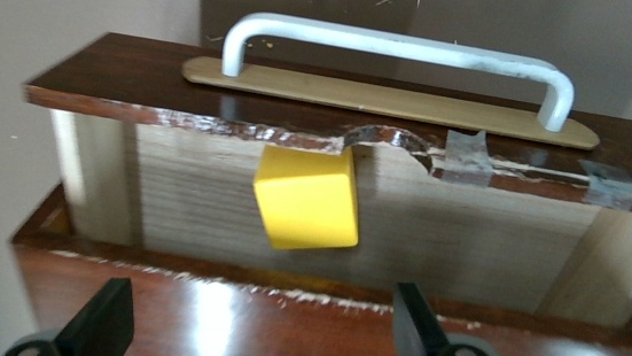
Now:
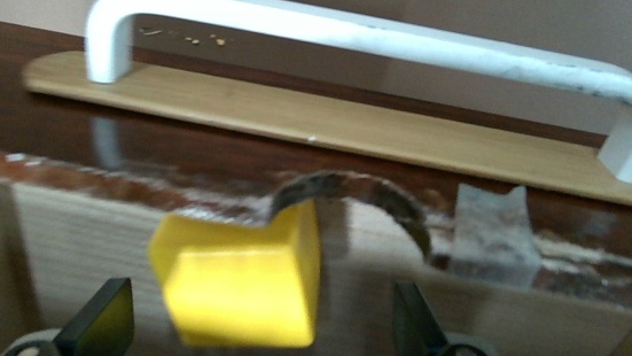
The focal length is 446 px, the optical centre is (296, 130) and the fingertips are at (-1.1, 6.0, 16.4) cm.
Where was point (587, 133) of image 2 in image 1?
[530, 104]
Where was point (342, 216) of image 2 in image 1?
[372, 167]
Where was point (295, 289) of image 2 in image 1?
[349, 204]
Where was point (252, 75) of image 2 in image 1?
[317, 70]
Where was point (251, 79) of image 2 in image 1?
[317, 73]
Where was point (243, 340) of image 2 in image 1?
[310, 243]
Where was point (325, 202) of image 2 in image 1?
[361, 156]
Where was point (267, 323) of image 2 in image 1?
[329, 225]
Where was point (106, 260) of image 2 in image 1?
[199, 206]
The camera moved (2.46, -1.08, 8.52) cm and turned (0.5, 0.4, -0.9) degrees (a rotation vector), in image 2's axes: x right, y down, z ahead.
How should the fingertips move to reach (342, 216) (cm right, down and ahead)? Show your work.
Match in image 1: (372, 167)
Lens distortion: small
With the camera's turn undone = (372, 167) rotated by (-0.5, -0.4, 0.9) degrees = (368, 172)
Shift in y = 172 - 216 = -44 px
Pixels from centre = 172 - 130 = 42 px
Depth = (focal length × move down - pixels from centre × move ahead) / shift = (446 × (-1.08) - 42 × 8.52) / (-44) = (-481.68 - 357.84) / (-44) = -839.52 / (-44) = 19.1 cm
Right of the camera = (x - centre x) × depth / focal length = (342 - 296) × 19.1 / 446 = 2.0 cm
Down from the camera = (y - centre y) × depth / focal length = (216 - 130) × 19.1 / 446 = 3.7 cm
Offset = (right, down, depth) - fingertips = (2.0, 3.7, 19.1) - (-1.1, 6.0, 16.4) = (3.1, -2.3, 2.7) cm
Is that point where the fingertips would close? no
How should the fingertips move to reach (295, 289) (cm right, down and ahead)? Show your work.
Match in image 1: (349, 204)
Lens distortion: small
With the camera's turn undone = (349, 204) rotated by (-0.5, -0.4, 0.9) degrees = (345, 209)
Shift in y = 209 - 289 = -80 px
Pixels from centre = 209 - 130 = 79 px
Depth = (focal length × move down - pixels from centre × move ahead) / shift = (446 × (-1.08) - 79 × 8.52) / (-80) = (-481.68 - 673.08) / (-80) = -1154.76 / (-80) = 14.4 cm
Right of the camera = (x - centre x) × depth / focal length = (295 - 296) × 14.4 / 446 = 0.0 cm
Down from the camera = (y - centre y) × depth / focal length = (289 - 130) × 14.4 / 446 = 5.1 cm
Offset = (right, down, depth) - fingertips = (0.0, 5.1, 14.4) - (-1.1, 6.0, 16.4) = (1.1, -0.9, -2.0) cm
Is that point where the fingertips would close? yes
